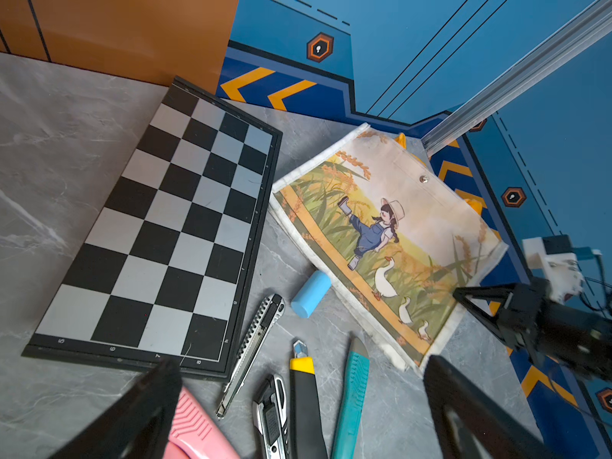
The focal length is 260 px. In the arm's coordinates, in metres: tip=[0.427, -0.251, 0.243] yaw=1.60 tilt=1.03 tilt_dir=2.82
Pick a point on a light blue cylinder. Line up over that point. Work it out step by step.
Light blue cylinder: pixel (311, 293)
Where the gripper would land: (206, 366)
Error right in the image ≈ 0.123 m
Error up in the image ≈ 0.080 m
Image right, in the arm's axes = (cos(yaw), sin(yaw)) = (cos(1.60), sin(1.60)) = (-0.029, 1.000)
Image up, in the arm's axes = (-sin(yaw), cos(yaw)) = (-1.000, -0.029)
Move = error right * image right + error up * image up = 0.123 * (-0.029, 1.000) + 0.080 * (-1.000, -0.029) = (-0.084, 0.121) m
Target = tip + move = (0.427, -0.251) + (-0.084, 0.121) = (0.343, -0.130) m
Distance to move = sqrt((-0.084)^2 + 0.121^2) = 0.147 m
Lined up before the move (within 0.02 m)? 0.147 >= 0.02, so no
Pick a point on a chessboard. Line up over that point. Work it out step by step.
Chessboard: pixel (150, 298)
Where the gripper would land: (206, 366)
Error right in the image ≈ -0.058 m
Error up in the image ≈ 0.053 m
Image right, in the arm's axes = (cos(yaw), sin(yaw)) = (cos(1.60), sin(1.60)) = (-0.029, 1.000)
Image up, in the arm's axes = (-sin(yaw), cos(yaw)) = (-1.000, -0.029)
Move = error right * image right + error up * image up = -0.058 * (-0.029, 1.000) + 0.053 * (-1.000, -0.029) = (-0.051, -0.060) m
Target = tip + move = (0.427, -0.251) + (-0.051, -0.060) = (0.376, -0.311) m
Distance to move = sqrt((-0.051)^2 + (-0.060)^2) = 0.079 m
Lined up before the move (within 0.02 m)? 0.079 >= 0.02, so no
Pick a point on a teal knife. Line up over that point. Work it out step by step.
Teal knife: pixel (357, 367)
Where the gripper would land: (206, 366)
Error right in the image ≈ 0.198 m
Error up in the image ≈ -0.002 m
Image right, in the arm's axes = (cos(yaw), sin(yaw)) = (cos(1.60), sin(1.60)) = (-0.029, 1.000)
Image up, in the arm's axes = (-sin(yaw), cos(yaw)) = (-1.000, -0.029)
Move = error right * image right + error up * image up = 0.198 * (-0.029, 1.000) + (-0.002) * (-1.000, -0.029) = (-0.004, 0.198) m
Target = tip + move = (0.427, -0.251) + (-0.004, 0.198) = (0.423, -0.053) m
Distance to move = sqrt((-0.004)^2 + 0.198^2) = 0.198 m
Lined up before the move (within 0.02 m)? 0.198 >= 0.02, so no
